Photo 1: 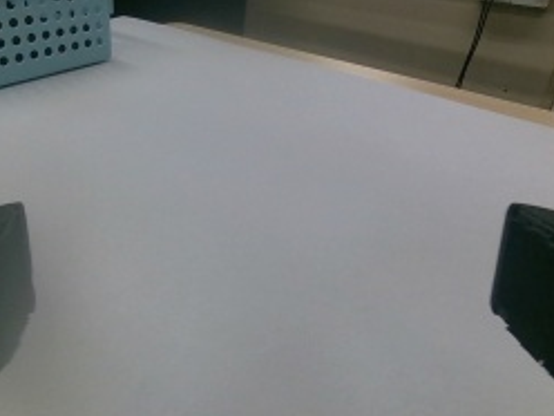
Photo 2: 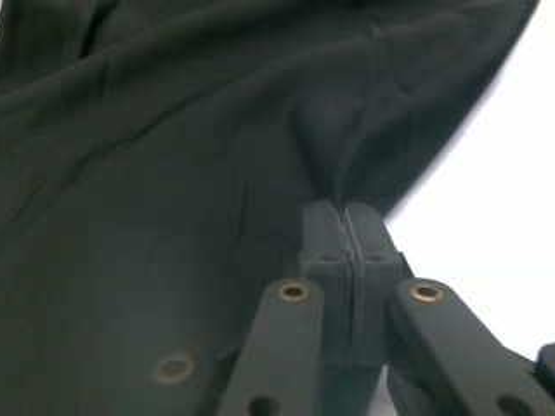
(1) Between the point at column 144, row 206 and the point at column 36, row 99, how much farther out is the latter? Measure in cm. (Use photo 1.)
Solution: 11.9 cm
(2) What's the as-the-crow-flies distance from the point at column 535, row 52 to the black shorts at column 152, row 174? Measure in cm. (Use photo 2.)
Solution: 16.4 cm
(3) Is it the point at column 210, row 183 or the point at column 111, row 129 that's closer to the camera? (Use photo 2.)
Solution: the point at column 210, row 183
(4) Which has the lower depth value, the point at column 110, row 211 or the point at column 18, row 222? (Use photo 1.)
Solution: the point at column 18, row 222
